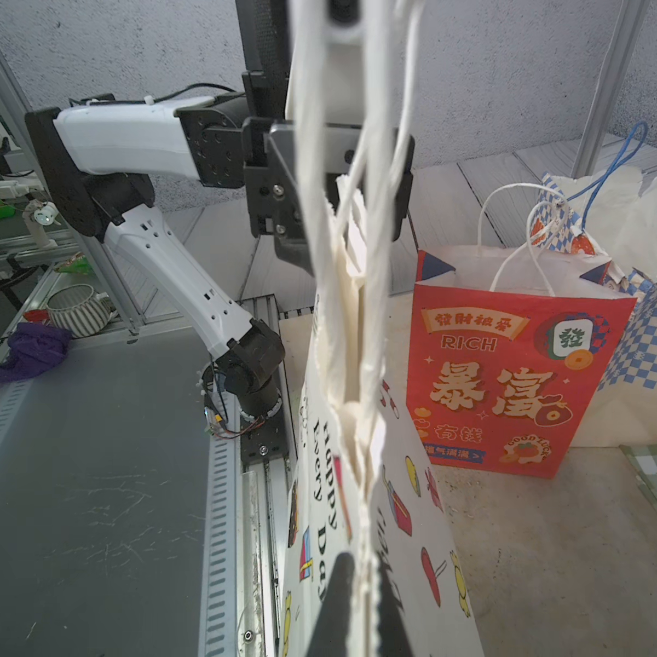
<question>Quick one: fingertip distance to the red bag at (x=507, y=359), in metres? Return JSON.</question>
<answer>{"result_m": 0.342}</answer>
